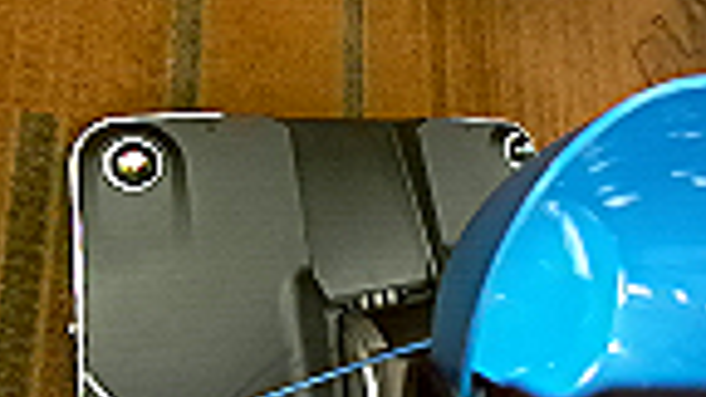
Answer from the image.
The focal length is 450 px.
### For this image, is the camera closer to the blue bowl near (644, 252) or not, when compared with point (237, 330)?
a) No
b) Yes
b)

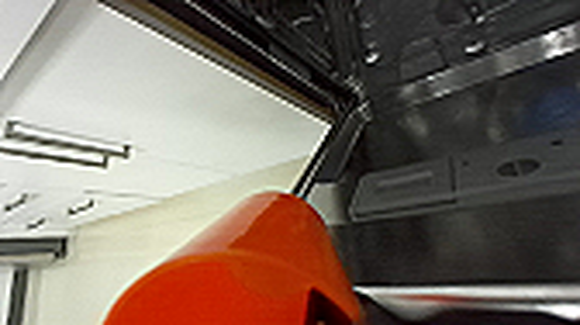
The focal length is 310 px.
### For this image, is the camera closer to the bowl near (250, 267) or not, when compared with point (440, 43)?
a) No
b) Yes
b)

